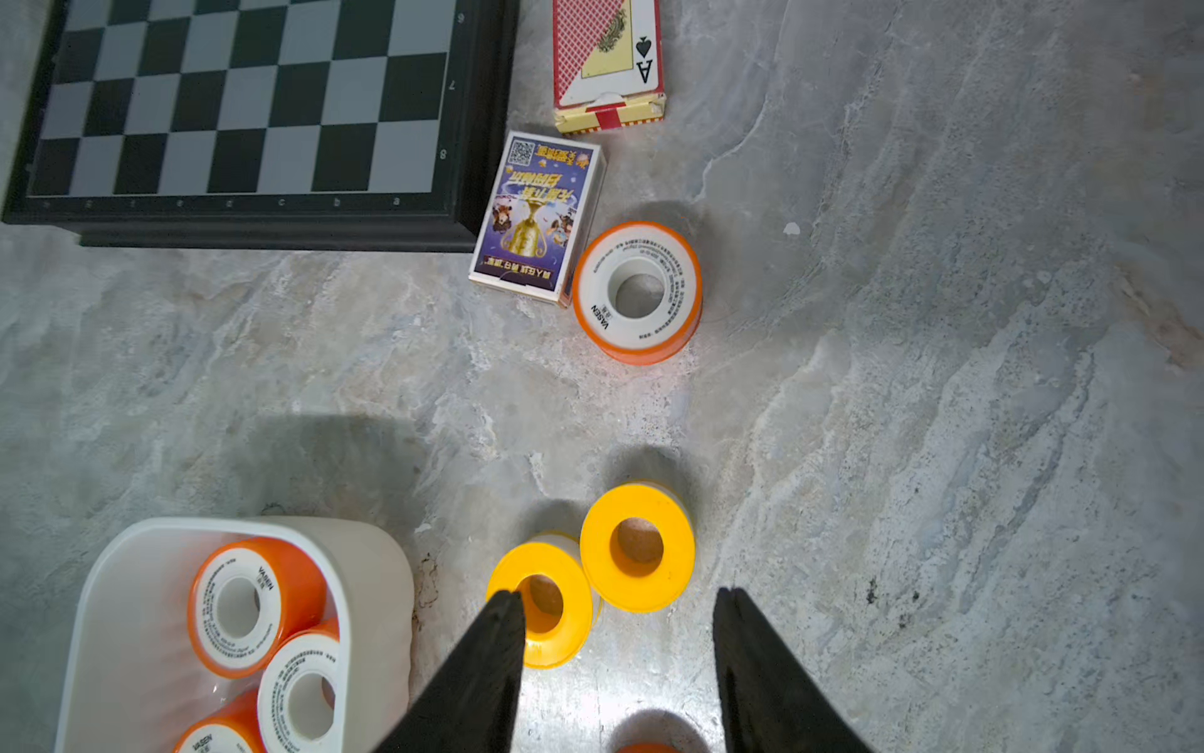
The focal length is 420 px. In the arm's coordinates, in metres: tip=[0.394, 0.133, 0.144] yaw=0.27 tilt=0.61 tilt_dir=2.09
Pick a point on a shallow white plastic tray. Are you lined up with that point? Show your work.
Shallow white plastic tray: at (140, 686)
Going straight down, the gripper lands at: (652, 513)
Offset right in the image ≈ -0.286 m
Offset up in the image ≈ -0.095 m
Image right, in the arm's axes = (cos(yaw), sin(yaw)) = (cos(0.27), sin(0.27)) = (0.964, 0.267)
Image up, in the arm's axes = (-sin(yaw), cos(yaw)) = (-0.267, 0.964)
Move = offset right × image right + offset up × image up = -0.286 × (0.964, 0.267) + (-0.095) × (-0.267, 0.964) = (-0.250, -0.168) m
Goal = tip + move = (0.394, 0.133) + (-0.250, -0.168) = (0.144, -0.035) m
Length of the move = √((-0.250)² + (-0.168)²) = 0.301 m
Lined up (within 0.02 m)? 0.301 ≥ 0.02, so no
